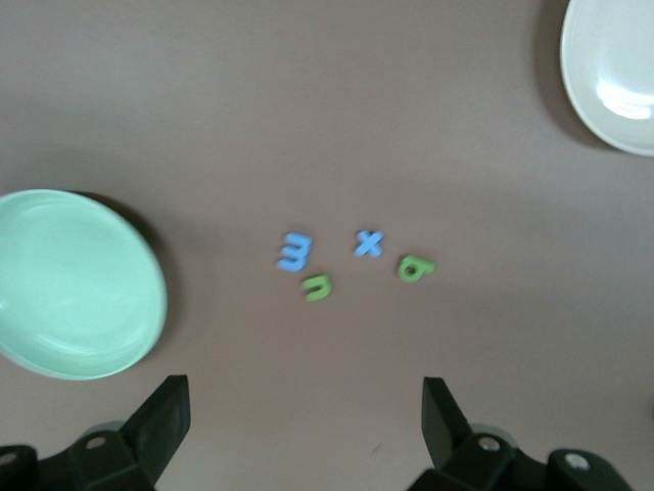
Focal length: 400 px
If a marble started at the smooth mint-green plate at (83, 286) and rolled straight toward the right edge of the photo, would it cross the photo's centre line?
(A) no
(B) yes
(B) yes
Should a hand pushing the green b-like letter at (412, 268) toward the gripper rest on its left side, camera's view?
(A) yes
(B) no
(B) no
Which gripper side, right or left, should face the green b-like letter for a sideways push, as the camera sees it?
(A) right
(B) left
(A) right
